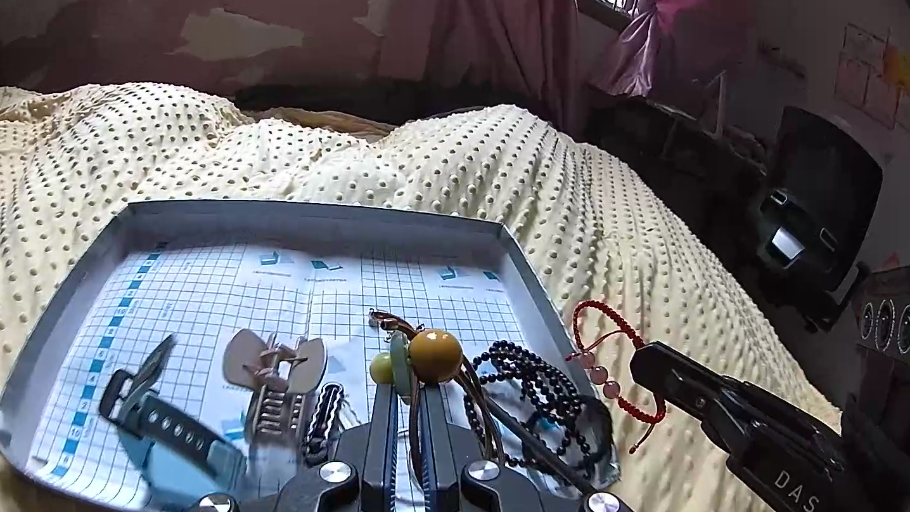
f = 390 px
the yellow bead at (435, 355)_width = 0.6 inches.
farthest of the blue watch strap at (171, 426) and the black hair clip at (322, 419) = The black hair clip.
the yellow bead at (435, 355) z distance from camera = 4.7 inches.
